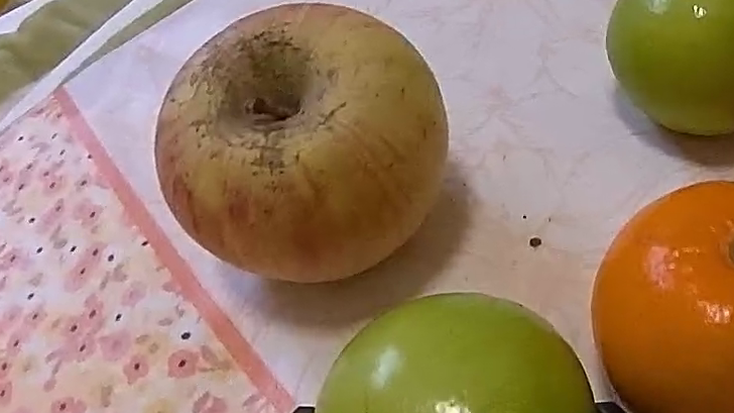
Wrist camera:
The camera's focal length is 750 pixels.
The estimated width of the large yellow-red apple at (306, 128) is 7 cm.
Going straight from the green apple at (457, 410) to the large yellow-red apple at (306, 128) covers 7 cm.
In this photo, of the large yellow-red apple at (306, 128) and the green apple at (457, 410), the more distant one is the large yellow-red apple.
